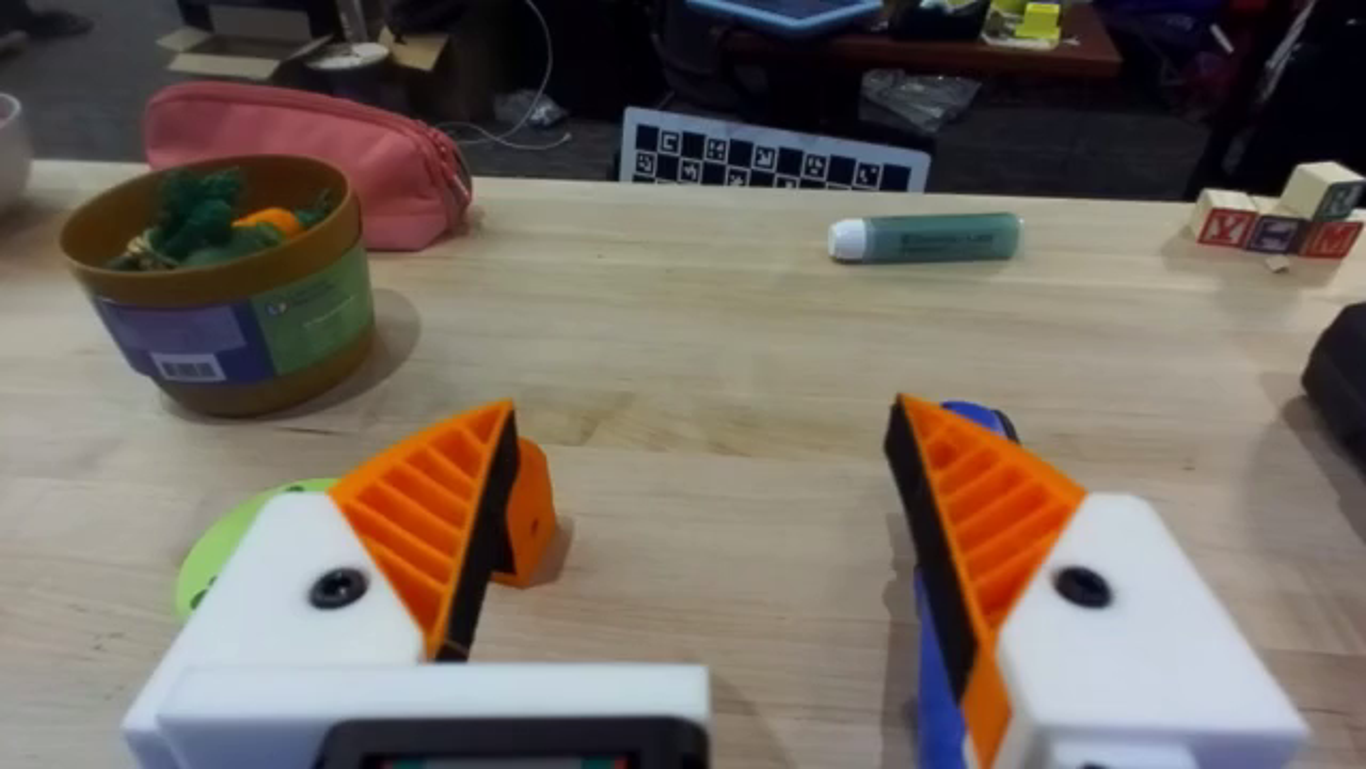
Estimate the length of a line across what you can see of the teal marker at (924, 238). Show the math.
Physical span ≈ 13.5 cm
Edge pixels: (829, 238), (1019, 238)
Span in the image = 1019 − 829 = 190 px
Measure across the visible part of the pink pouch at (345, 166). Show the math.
Physical span ≈ 23.0 cm
Edge pixels: (156, 96), (464, 211)
Span in the image = √((464 − 156)² + (211 − 96)²) = 329 px
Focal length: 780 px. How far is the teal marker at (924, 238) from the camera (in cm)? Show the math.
Depth = focal length × physical span ÷ span in the image = 780 × 13.5 ÷ 190 = 55.4 cm
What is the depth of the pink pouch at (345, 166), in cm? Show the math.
Depth = focal length × physical span ÷ span in the image = 780 × 23.0 ÷ 329 = 54.5 cm
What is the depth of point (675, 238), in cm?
58.3
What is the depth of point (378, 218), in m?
0.56
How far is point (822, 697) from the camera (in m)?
0.30
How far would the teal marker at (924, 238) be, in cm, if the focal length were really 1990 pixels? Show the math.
Depth = focal length × physical span ÷ span in the image = 1990 × 13.5 ÷ 190 = 141.4 cm
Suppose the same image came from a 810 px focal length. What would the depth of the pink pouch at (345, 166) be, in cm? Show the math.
Depth = focal length × physical span ÷ span in the image = 810 × 23.0 ÷ 329 = 56.6 cm
